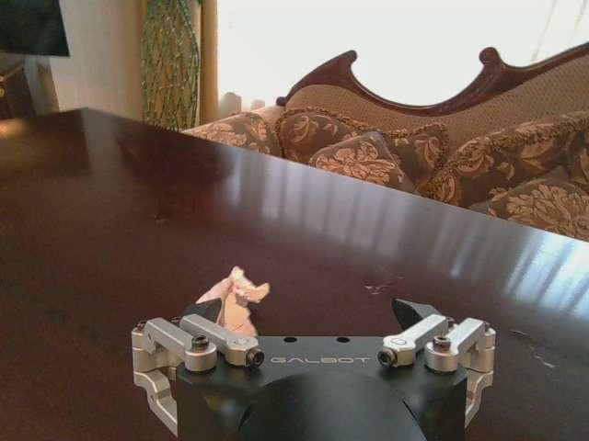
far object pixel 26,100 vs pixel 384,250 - Pixel 26,100.
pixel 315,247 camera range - 33.8 cm.
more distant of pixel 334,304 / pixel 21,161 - Pixel 21,161.
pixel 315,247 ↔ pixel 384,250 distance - 6.7 cm.
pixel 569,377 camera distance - 22.9 cm.
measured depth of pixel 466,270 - 32.6 cm.
